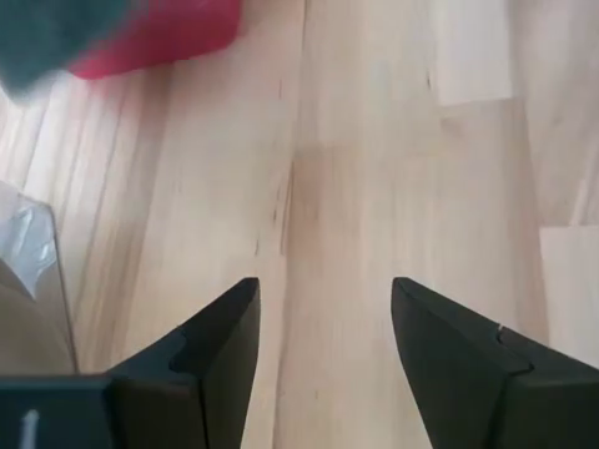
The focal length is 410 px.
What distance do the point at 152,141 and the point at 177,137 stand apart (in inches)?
0.93

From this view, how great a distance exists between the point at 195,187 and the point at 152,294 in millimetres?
82

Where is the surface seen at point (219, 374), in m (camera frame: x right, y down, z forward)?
(-0.013, 0.025, 0.067)

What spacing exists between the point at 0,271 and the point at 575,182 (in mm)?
357

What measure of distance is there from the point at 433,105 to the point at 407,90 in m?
0.021

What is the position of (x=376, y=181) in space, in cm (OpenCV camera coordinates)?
(4.8, -2.7, 25.3)

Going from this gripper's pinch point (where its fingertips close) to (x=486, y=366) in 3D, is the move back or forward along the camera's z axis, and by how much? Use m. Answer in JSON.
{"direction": "back", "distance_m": 0.046}

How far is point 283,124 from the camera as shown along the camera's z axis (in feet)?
0.944

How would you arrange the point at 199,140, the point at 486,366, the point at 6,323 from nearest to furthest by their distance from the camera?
the point at 486,366 → the point at 6,323 → the point at 199,140

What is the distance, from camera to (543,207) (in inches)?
8.62

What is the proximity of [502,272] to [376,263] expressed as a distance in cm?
6.7

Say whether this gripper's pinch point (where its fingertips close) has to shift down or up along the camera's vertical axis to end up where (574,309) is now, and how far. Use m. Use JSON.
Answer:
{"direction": "down", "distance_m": 0.022}

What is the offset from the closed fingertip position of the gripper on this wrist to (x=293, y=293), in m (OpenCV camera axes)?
(-0.012, 0.022, 0.139)

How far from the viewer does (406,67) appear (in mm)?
271

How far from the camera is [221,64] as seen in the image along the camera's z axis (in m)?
0.324

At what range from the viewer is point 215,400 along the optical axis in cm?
6.6

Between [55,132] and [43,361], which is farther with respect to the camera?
[55,132]

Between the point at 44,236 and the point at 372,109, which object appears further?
the point at 44,236

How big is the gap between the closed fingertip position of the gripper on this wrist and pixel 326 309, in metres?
0.134

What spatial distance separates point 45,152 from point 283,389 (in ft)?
0.993

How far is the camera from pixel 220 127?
30.5 cm

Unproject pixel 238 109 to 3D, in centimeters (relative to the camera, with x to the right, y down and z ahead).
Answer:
(-4.6, -8.7, 30.5)

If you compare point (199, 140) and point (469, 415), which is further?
point (199, 140)

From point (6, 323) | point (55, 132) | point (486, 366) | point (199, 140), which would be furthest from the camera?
point (55, 132)

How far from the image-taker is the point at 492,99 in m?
0.246

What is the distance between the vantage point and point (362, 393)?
22.0 centimetres

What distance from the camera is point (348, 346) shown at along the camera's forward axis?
23.0cm
